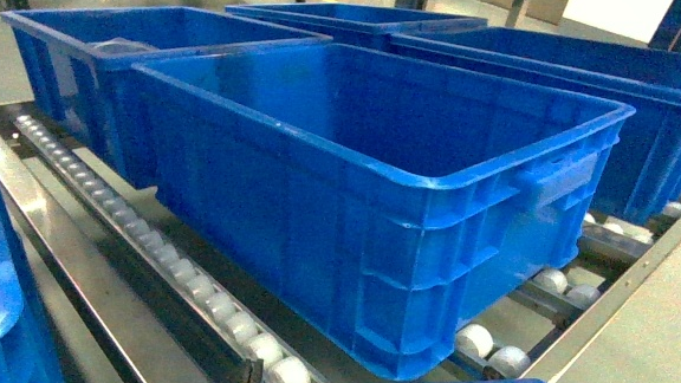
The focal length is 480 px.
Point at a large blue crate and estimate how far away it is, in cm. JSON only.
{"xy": [390, 189], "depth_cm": 29.2}
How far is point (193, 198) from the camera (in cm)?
52.1
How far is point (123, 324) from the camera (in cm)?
38.6
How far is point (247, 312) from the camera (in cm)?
45.2
